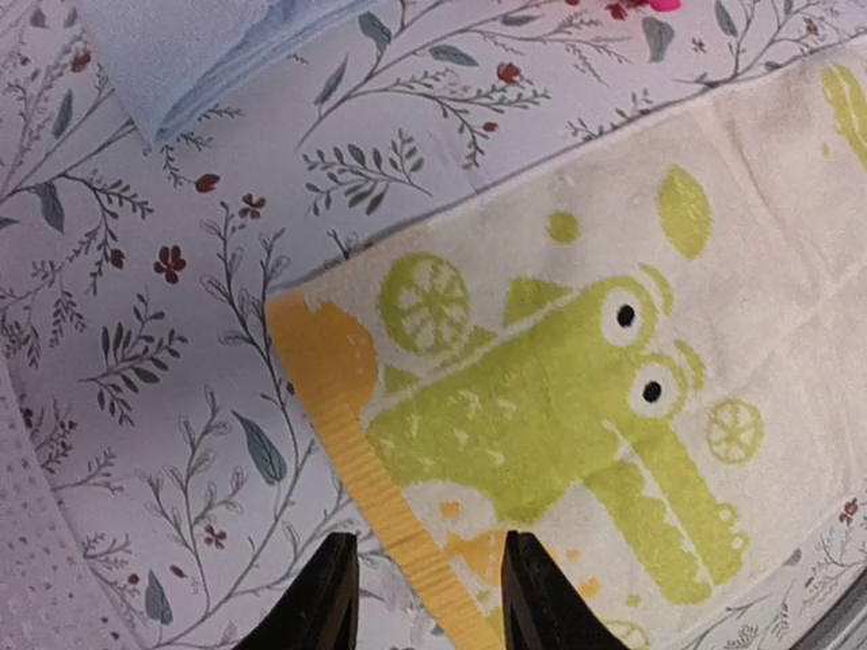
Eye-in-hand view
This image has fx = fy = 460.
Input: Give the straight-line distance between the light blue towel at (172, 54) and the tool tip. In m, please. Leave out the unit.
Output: 0.213
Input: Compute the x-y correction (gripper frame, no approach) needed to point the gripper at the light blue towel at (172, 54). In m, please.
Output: left: 0.114, then up: 0.124
